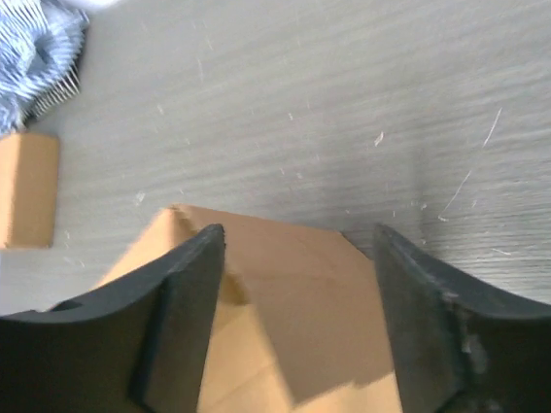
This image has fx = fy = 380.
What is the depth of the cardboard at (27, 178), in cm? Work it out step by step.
Physical size ≈ 18.1 cm
Edges: (27, 133), (27, 247)
Size in pixels = 247 − 133 = 114 px
Depth = focal length × physical size / size in pixels = 380 × 18.1 / 114 = 60.3 cm
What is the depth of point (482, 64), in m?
0.30
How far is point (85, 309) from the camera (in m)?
0.07
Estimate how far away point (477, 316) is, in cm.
6.1
